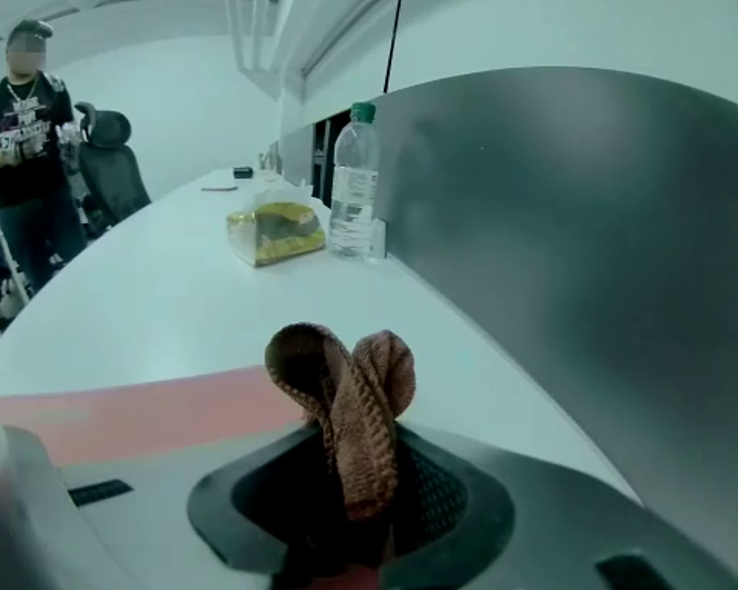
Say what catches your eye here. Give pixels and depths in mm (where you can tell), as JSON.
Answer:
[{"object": "bottle", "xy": [355, 187], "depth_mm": 297}, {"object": "cloth", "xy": [342, 398]}]

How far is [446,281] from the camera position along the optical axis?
0.265m

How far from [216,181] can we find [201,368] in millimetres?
1369

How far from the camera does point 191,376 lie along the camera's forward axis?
0.141 metres

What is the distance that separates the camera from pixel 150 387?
4.80 inches

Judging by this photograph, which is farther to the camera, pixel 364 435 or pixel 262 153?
pixel 262 153

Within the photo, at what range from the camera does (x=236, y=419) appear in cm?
12.3

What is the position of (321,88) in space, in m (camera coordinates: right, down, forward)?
(-0.344, -1.581, 1.417)

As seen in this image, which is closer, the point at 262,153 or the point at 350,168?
the point at 350,168

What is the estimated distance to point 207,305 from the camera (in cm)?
21.2

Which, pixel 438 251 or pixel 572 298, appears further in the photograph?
pixel 438 251

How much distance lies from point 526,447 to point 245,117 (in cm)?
315.7

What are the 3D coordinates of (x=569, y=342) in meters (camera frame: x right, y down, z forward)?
(0.153, 0.035, 0.145)

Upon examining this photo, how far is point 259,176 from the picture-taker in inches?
52.32

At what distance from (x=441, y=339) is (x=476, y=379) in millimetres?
53

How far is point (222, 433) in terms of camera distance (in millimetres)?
113

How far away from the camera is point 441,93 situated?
8.02 inches

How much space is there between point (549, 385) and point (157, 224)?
0.748 meters
